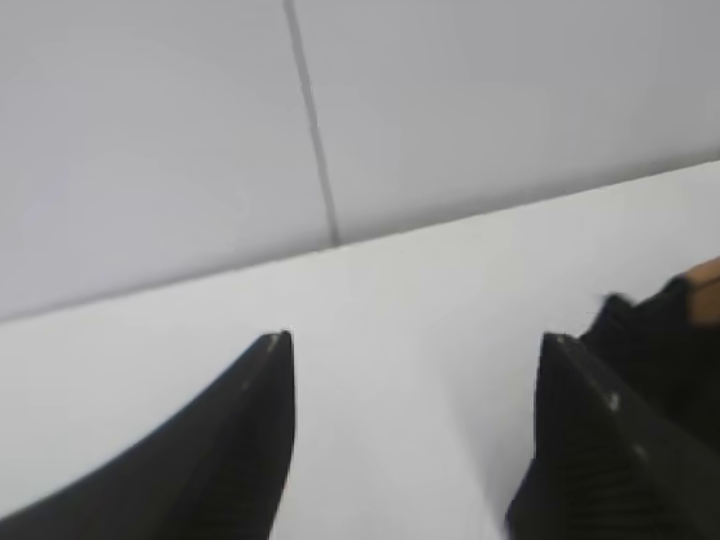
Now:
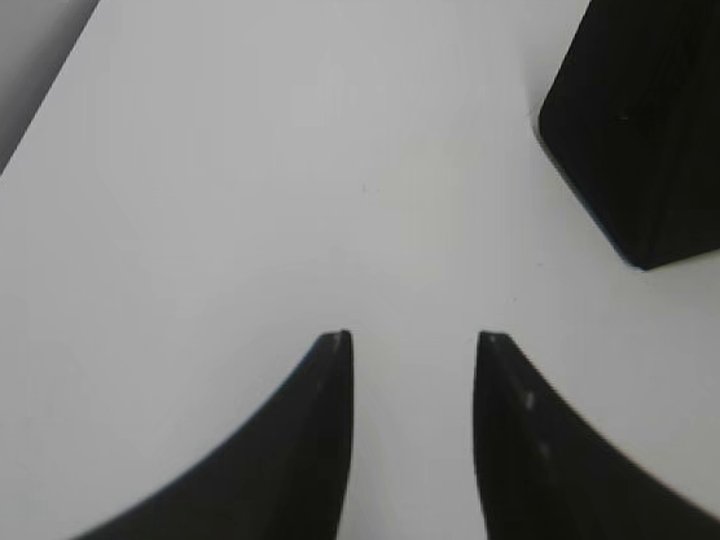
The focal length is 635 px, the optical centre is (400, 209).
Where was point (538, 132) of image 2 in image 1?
[499, 528]
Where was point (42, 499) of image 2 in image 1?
out of view
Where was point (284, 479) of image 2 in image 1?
on the gripper
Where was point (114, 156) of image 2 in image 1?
out of view
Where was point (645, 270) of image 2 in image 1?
out of view
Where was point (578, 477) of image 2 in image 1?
on the gripper
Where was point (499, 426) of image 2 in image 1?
on the gripper
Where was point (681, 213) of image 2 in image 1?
out of view
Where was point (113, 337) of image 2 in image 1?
out of view
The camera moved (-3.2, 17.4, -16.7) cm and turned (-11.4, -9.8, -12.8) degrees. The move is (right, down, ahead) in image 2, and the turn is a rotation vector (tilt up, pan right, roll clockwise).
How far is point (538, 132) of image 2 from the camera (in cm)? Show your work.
In image 1: (499, 528)
Lens distortion: small
Without the rotation = (499, 528) rotated by (11.4, 9.8, 12.8) degrees = (544, 415)
Parallax in y = 415 - 132 = 283 px
Pixels from centre = 415 - 209 = 206 px
Depth = (focal length * move down - pixels from centre * move ahead) / parallax = (635 * 17.4 - 206 * (-16.7)) / 283 = (11049 - (-3440.2)) / 283 = 14489.2 / 283 = 51.2 cm
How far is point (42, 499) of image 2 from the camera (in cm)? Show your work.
In image 1: out of view, so can't triangulate
Depth: about 32.5 cm
